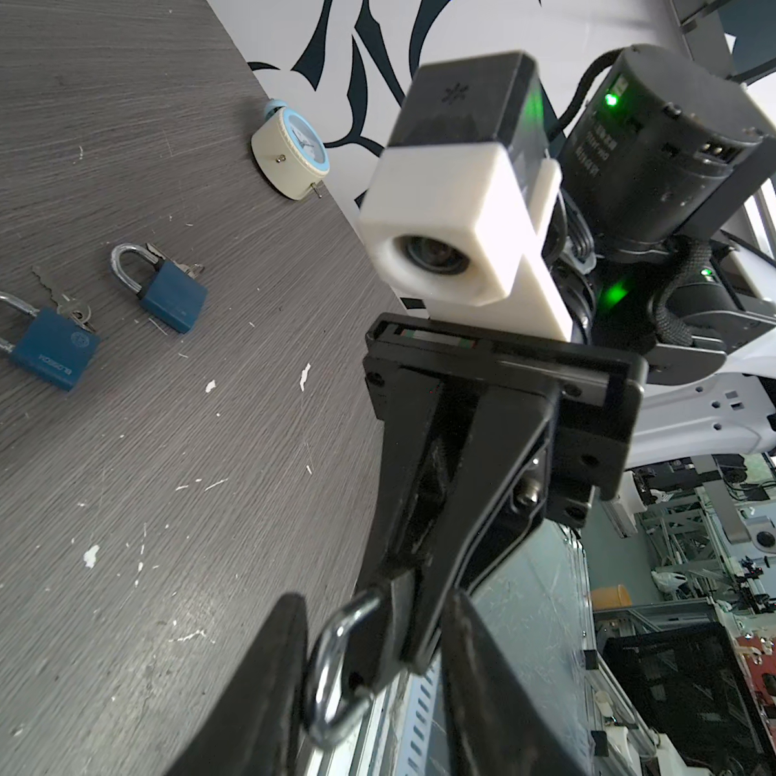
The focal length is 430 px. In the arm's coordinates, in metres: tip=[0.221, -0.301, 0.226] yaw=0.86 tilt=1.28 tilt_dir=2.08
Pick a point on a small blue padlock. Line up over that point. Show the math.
Small blue padlock: at (53, 351)
Spot straight below the gripper: (347, 625)
Error right in the picture ≈ -0.054 m
Error up in the picture ≈ 0.147 m
Picture right, in the arm's axes = (cos(yaw), sin(yaw)) = (cos(0.86), sin(0.86)) = (0.652, 0.758)
Picture up, in the arm's axes = (-sin(yaw), cos(yaw)) = (-0.758, 0.652)
Move = error right × picture right + error up × picture up = -0.054 × (0.652, 0.758) + 0.147 × (-0.758, 0.652) = (-0.147, 0.055) m
Target = tip + move = (0.221, -0.301) + (-0.147, 0.055) = (0.074, -0.246) m
Length of the move = √((-0.147)² + 0.055²) = 0.157 m
Lined up already (within 0.02 m)? 0.157 ≥ 0.02, so no
